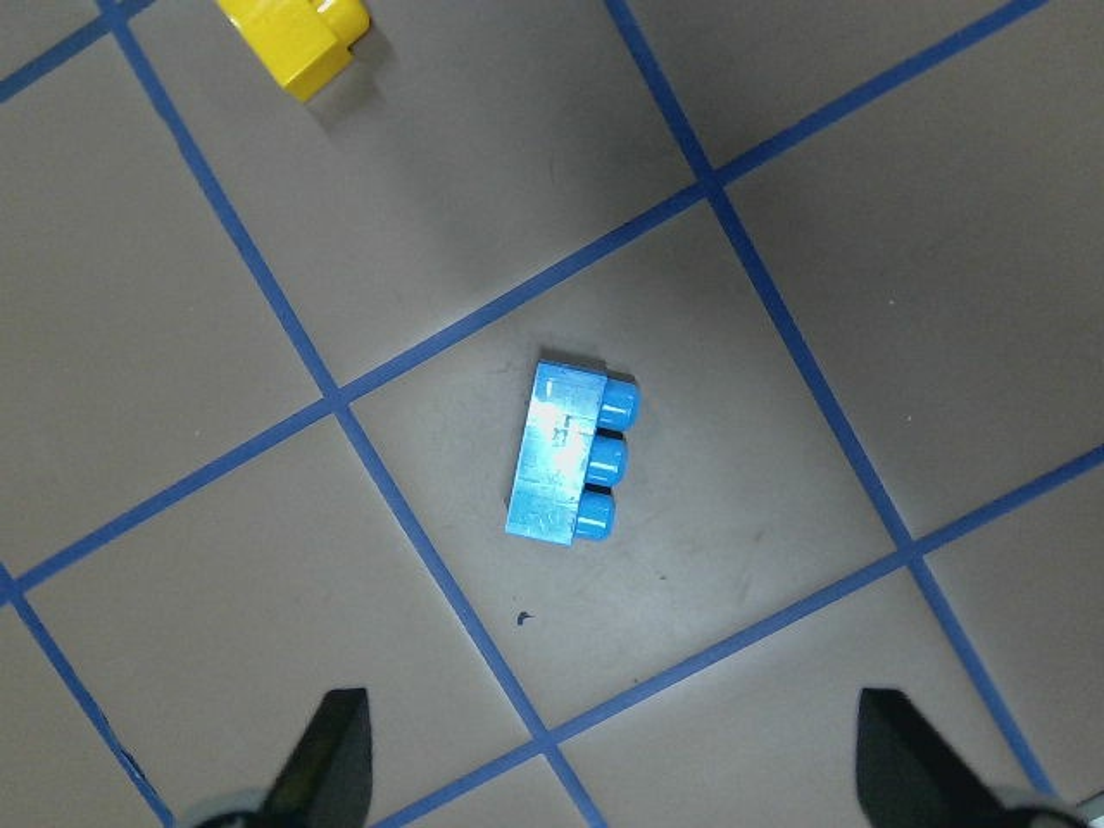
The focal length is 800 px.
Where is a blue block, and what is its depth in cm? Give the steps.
Position in the image: (573, 404)
Edges: (556, 543), (590, 372)
Size in the image = √((590 − 556)² + (543 − 372)²) = 174 px
Actual size ≈ 9.4 cm
Depth = focal length × actual size / size in the image = 800 × 9.4 / 174 = 43.2 cm
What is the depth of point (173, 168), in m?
0.442
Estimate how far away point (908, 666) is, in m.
0.464
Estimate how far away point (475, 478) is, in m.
0.460
